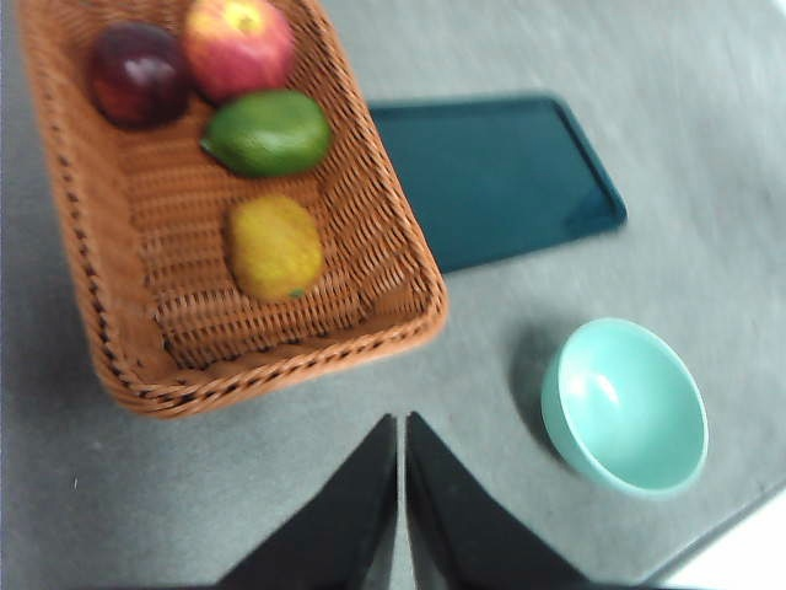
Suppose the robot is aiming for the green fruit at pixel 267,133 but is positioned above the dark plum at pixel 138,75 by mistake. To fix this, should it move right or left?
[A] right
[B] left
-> A
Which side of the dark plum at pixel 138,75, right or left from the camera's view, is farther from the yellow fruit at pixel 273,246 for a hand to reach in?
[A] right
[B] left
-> B
